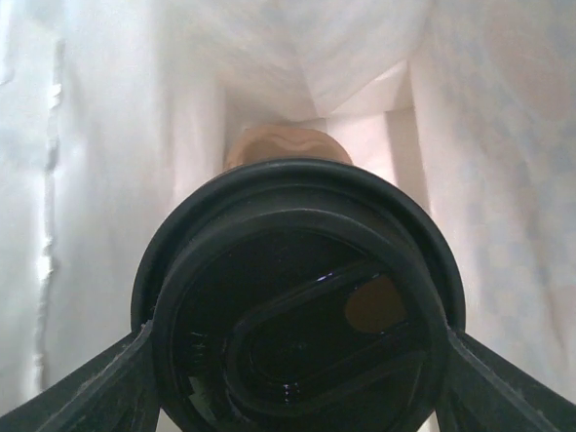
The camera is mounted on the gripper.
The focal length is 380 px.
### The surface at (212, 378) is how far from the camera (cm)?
9.1 cm

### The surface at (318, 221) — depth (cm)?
8.2 cm

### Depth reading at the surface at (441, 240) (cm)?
9.8 cm

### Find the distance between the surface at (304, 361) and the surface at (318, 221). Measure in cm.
3.6 cm

